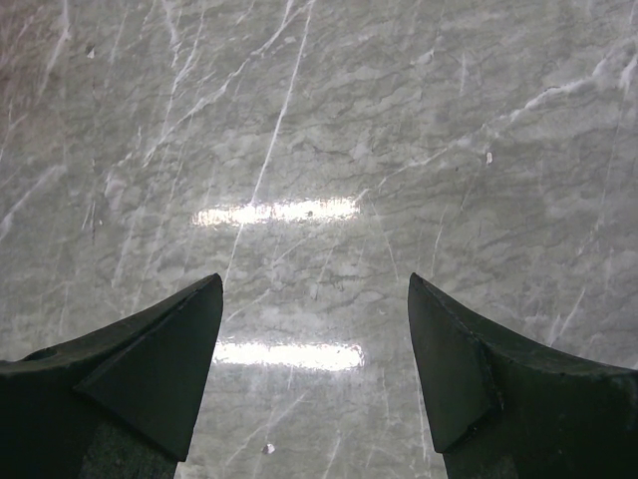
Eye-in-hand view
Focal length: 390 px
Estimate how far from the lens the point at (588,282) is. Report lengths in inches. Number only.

9.4

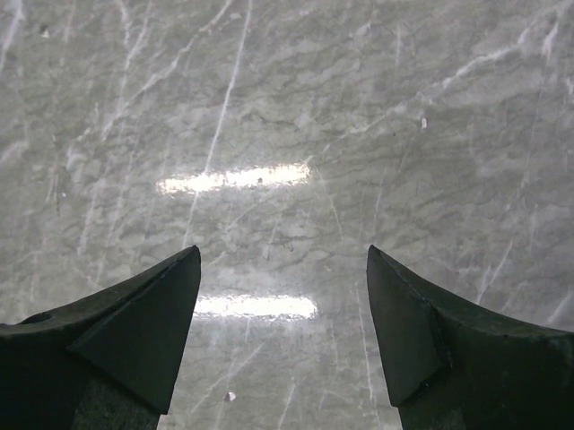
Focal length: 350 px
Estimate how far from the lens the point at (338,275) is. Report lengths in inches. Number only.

10.5

